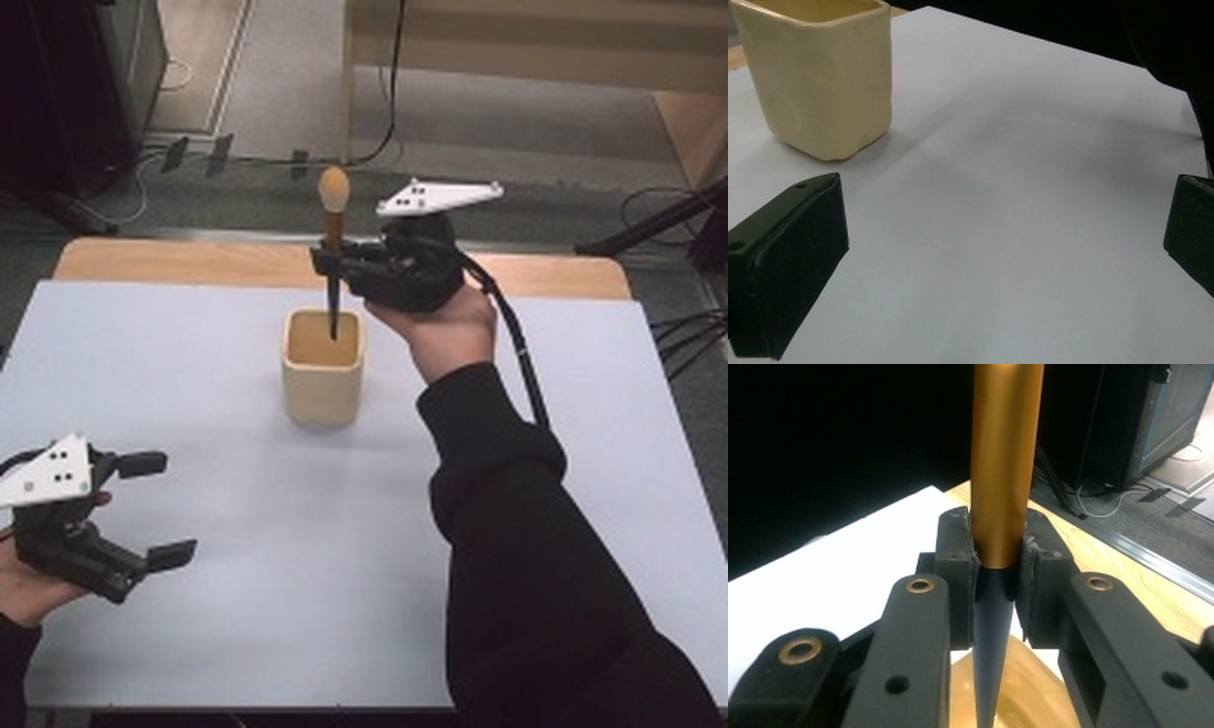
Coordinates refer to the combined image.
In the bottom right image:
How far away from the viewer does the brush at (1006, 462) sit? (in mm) Approximately 82 millimeters.
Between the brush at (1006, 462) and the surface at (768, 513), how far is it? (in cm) That's roughly 64.4 centimeters.
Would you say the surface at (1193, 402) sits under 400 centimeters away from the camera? Yep
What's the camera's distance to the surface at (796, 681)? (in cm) About 5.2 centimeters from the camera.
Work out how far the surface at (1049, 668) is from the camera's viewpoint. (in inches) Somewhere near 7.9 inches.
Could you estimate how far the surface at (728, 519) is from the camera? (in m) It's roughly 0.563 meters from the lens.
